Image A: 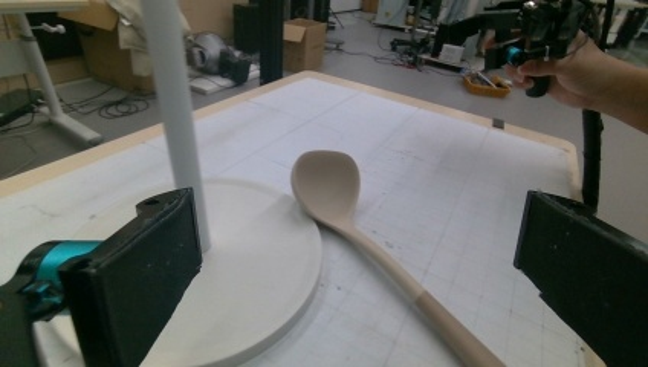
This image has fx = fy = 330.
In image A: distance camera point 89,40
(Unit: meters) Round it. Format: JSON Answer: {"answer_m": 2.1}
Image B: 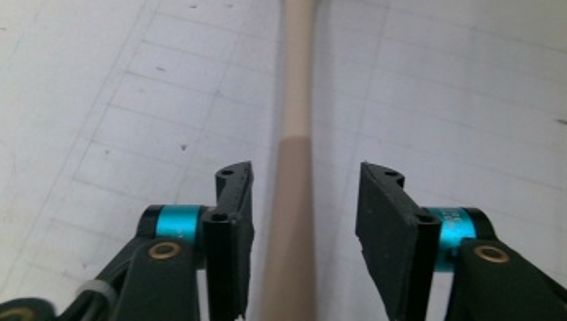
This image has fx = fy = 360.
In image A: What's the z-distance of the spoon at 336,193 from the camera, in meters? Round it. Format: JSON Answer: {"answer_m": 0.3}
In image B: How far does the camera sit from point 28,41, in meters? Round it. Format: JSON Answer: {"answer_m": 0.2}
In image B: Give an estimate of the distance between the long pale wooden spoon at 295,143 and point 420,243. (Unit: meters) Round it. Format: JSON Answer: {"answer_m": 0.1}
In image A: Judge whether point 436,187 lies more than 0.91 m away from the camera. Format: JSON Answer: {"answer": false}
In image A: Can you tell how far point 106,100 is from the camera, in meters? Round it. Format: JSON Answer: {"answer_m": 2.0}
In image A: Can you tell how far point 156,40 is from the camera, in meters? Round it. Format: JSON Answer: {"answer_m": 0.2}
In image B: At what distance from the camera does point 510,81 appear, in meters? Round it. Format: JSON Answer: {"answer_m": 0.2}
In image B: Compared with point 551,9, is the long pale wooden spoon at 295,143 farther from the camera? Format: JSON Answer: {"answer": false}
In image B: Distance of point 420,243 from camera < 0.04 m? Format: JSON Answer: {"answer": false}
